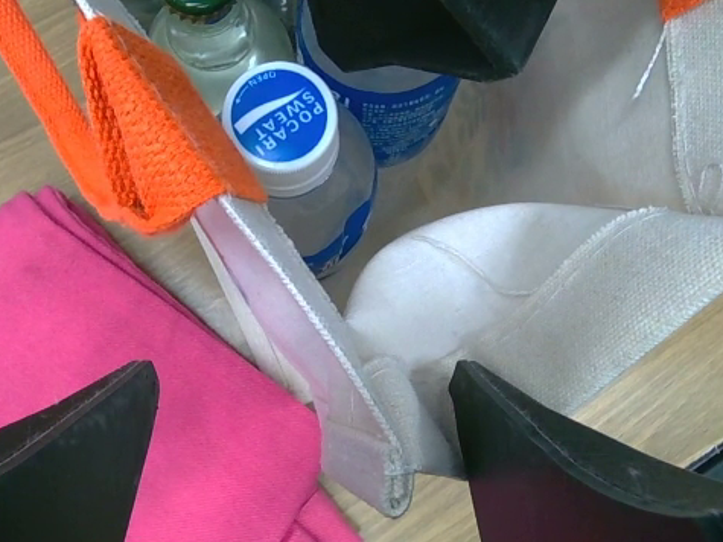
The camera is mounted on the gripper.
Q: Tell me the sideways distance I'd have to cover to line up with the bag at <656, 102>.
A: right by 9.1 cm
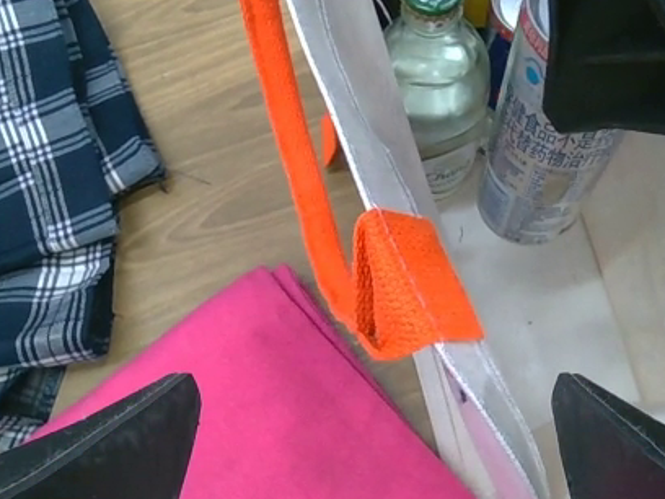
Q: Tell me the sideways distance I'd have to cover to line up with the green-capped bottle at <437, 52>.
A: right by 2.4 cm
